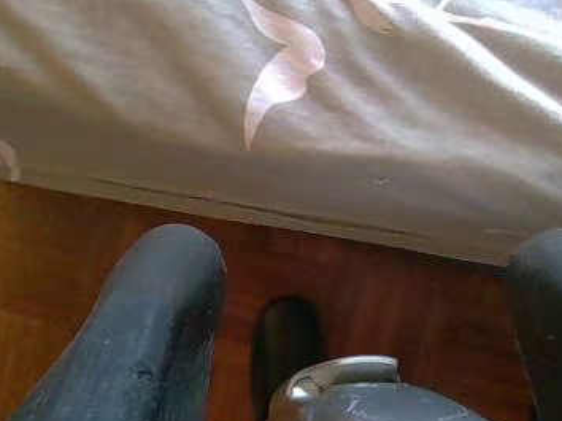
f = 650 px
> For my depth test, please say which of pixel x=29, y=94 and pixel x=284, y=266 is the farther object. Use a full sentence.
Of the pair pixel x=29, y=94 and pixel x=284, y=266, the one farther out is pixel x=284, y=266.
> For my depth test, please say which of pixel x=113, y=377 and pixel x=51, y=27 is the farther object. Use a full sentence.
Of the pair pixel x=113, y=377 and pixel x=51, y=27, the one farther out is pixel x=51, y=27.
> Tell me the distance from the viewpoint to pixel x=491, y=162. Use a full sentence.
The range from the camera to pixel x=491, y=162 is 27.0 centimetres.
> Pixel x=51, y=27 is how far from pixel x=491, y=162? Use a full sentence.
The real-world distance between pixel x=491, y=162 and pixel x=51, y=27 is approximately 18.9 centimetres.
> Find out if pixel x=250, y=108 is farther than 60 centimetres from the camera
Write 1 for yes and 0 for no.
0
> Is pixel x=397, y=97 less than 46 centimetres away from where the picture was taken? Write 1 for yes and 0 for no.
1
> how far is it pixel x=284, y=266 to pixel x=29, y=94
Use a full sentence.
The actual distance between pixel x=284, y=266 and pixel x=29, y=94 is close to 51.0 centimetres.
